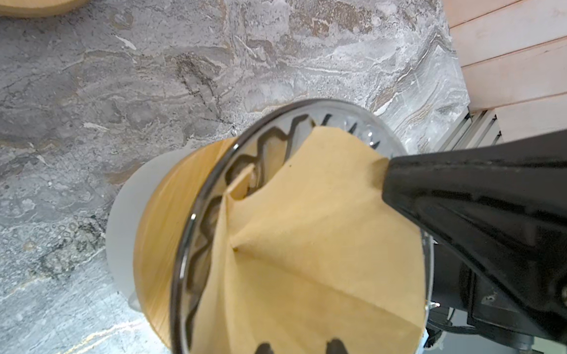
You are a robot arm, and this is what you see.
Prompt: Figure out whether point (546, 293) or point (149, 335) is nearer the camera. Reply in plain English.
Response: Of point (149, 335) and point (546, 293), the lower depth value goes to point (546, 293).

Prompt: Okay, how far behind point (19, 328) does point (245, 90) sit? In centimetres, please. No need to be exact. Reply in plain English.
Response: From the camera, point (245, 90) is more distant than point (19, 328) by 8 centimetres.

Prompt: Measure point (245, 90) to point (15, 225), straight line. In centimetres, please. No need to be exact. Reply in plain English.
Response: Going straight from point (245, 90) to point (15, 225) covers 17 centimetres.

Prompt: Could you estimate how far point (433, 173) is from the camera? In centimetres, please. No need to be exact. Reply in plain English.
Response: Relative to the camera, point (433, 173) sits at a depth of 11 centimetres.

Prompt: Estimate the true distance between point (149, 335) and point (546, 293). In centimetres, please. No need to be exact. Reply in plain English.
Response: Point (149, 335) and point (546, 293) are 22 centimetres apart.

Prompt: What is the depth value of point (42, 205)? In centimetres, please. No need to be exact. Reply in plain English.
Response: Point (42, 205) sits 19 centimetres from the camera.

